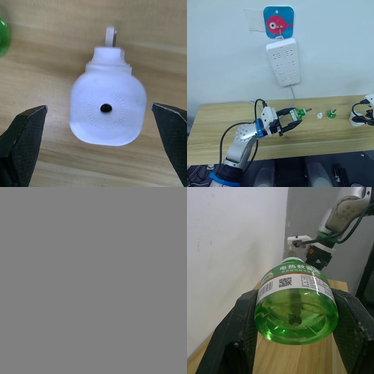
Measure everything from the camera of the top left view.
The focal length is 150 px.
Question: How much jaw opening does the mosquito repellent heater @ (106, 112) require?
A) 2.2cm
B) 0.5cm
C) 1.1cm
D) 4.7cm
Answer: D)

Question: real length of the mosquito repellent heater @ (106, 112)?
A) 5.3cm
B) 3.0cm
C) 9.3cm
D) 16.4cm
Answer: C)

